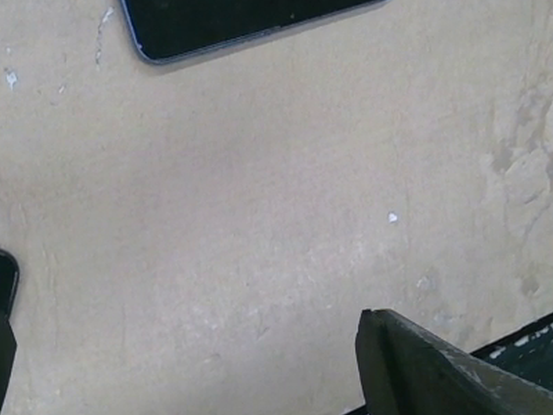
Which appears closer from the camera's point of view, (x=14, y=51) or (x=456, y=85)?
(x=14, y=51)

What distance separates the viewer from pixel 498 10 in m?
0.355

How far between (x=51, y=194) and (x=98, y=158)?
0.028m

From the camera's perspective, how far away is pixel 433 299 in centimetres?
35.3

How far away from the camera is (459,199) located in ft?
1.166

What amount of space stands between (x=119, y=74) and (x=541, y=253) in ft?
0.898

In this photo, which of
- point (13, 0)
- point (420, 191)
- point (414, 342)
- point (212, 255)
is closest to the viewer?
point (414, 342)

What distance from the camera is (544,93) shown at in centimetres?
37.2

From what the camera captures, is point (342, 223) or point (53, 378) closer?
point (53, 378)

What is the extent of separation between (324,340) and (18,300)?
6.36 inches

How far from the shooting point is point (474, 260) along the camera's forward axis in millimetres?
363

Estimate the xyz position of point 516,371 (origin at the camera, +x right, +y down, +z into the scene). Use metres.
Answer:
(0.146, 0.101, 0.377)

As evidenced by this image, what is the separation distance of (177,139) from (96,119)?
0.040m

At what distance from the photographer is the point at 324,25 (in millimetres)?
315

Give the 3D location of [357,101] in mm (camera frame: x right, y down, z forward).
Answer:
(42, -56, 326)

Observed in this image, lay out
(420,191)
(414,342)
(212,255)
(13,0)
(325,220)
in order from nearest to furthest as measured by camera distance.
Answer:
(414,342), (13,0), (212,255), (325,220), (420,191)

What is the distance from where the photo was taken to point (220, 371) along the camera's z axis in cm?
30.7

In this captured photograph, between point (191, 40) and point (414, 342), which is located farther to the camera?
point (191, 40)

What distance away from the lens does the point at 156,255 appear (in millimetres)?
290

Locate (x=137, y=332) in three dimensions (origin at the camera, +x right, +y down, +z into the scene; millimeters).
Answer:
(-70, 62, 289)

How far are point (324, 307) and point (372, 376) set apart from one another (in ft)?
0.603

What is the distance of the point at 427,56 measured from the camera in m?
0.340

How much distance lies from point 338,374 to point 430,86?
0.552ft
